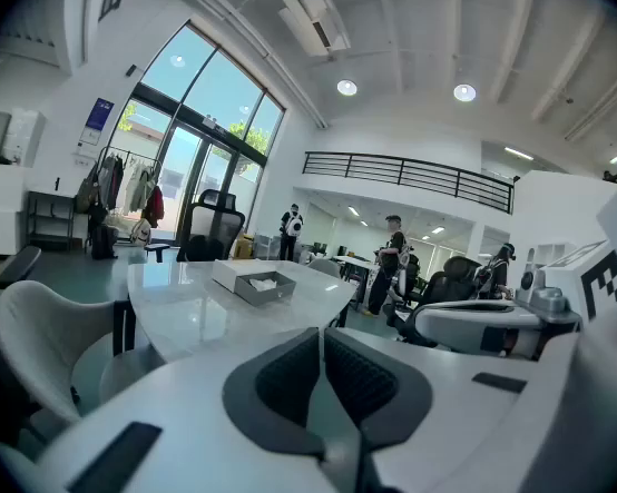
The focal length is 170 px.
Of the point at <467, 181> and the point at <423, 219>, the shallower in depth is the point at <467, 181>.
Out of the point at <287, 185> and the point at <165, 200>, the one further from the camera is the point at <287, 185>.
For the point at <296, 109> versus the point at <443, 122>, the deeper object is the point at <296, 109>.
